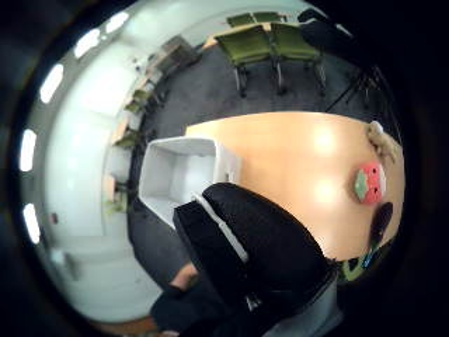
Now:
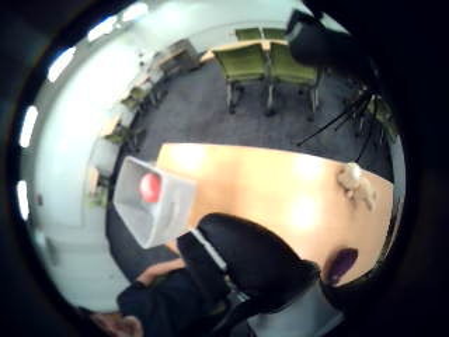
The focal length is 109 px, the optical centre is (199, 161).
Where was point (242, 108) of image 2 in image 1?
[252, 91]
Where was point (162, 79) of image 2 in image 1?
[161, 79]
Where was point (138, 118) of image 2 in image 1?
[145, 120]
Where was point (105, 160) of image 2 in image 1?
[120, 166]
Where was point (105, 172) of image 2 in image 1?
[121, 177]
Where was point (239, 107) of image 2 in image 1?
[248, 90]
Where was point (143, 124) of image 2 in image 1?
[152, 125]
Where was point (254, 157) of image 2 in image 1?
[291, 124]
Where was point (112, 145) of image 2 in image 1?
[124, 150]
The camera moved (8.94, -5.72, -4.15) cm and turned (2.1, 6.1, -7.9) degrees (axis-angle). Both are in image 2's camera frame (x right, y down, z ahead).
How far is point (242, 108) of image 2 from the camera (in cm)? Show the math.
In image 1: (252, 91)
Lens distortion: too large to triangulate
Depth by eye ≈ 120.1 cm
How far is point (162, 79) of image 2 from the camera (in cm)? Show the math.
In image 1: (161, 79)
Lens distortion: too large to triangulate
Depth by eye ≈ 275.8 cm
